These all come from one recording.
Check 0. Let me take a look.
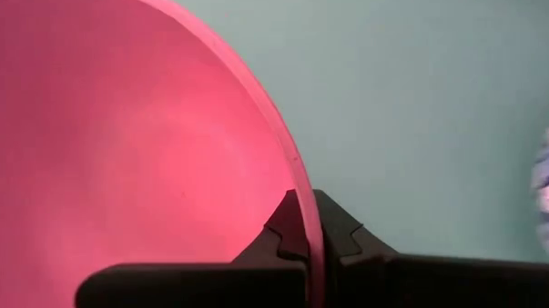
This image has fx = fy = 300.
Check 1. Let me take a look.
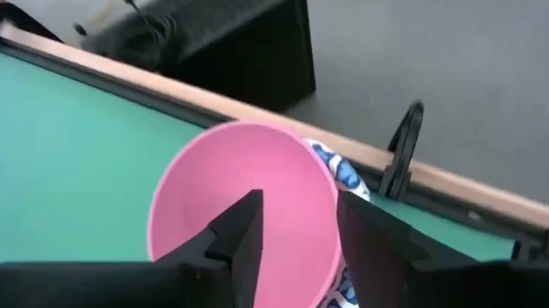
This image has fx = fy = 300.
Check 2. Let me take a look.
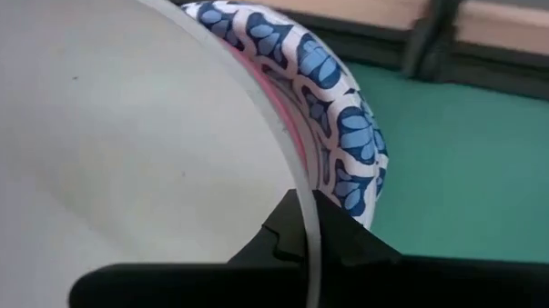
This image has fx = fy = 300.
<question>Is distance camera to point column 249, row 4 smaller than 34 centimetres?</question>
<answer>yes</answer>
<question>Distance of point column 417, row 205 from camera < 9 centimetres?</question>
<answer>no</answer>
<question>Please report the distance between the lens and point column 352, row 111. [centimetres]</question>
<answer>13.0 centimetres</answer>
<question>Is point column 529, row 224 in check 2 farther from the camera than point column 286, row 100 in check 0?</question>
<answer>no</answer>
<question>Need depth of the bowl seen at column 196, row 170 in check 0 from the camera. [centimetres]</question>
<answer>13.4 centimetres</answer>
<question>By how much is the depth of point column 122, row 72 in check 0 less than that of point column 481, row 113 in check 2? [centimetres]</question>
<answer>4.4 centimetres</answer>
